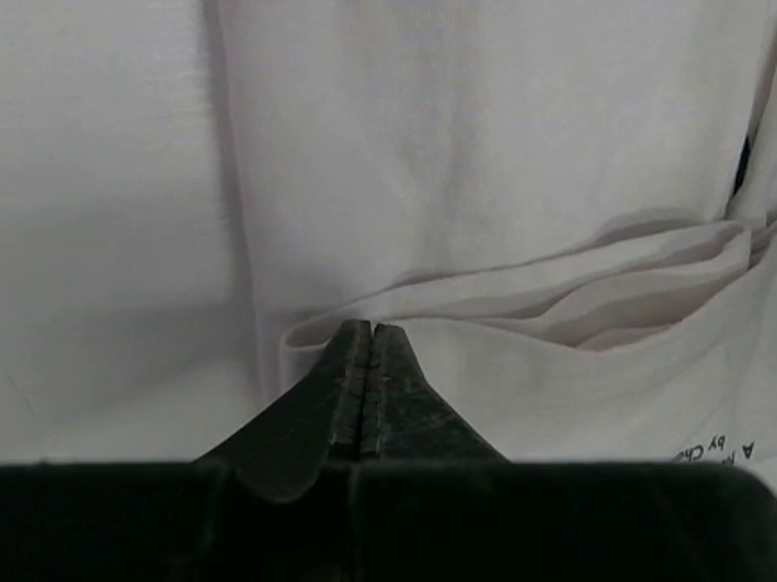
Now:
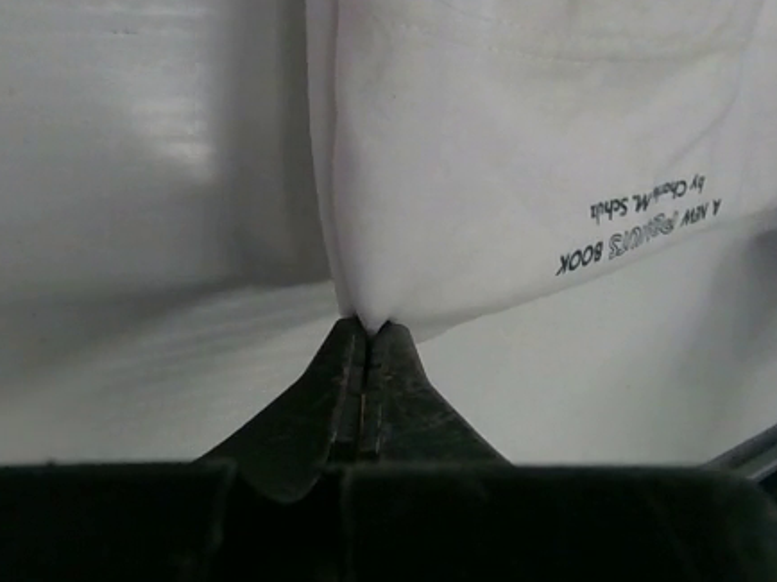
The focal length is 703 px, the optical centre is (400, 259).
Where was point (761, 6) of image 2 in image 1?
[755, 339]
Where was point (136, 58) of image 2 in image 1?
hidden
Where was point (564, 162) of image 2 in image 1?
hidden
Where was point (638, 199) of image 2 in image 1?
hidden
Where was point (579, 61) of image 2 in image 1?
hidden
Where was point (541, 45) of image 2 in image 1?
hidden
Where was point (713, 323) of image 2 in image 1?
out of view
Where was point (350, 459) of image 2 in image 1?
on the gripper
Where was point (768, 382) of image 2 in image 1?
out of view
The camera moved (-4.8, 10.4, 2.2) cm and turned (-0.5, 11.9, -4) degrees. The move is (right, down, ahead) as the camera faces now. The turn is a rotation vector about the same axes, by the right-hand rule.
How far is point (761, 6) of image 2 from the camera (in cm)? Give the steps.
In image 1: (755, 339)
Lens distortion: small
Corrected for the turn = (755, 339) rotated by (0.5, -11.9, 4) degrees = (581, 345)
Disparity in y = 345 - 6 = 339 px
Pixels from centre = 345 - 259 = 86 px
Depth = (focal length × move down - pixels from centre × move ahead) / disparity = (703 × 10.4 - 86 × 2.2) / 339 = (7311.2 - 189.2) / 339 = 7122 / 339 = 21.0 cm
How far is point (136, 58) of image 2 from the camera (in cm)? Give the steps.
In image 1: hidden, so can't triangulate
Depth by eye ≈ 12.8 cm
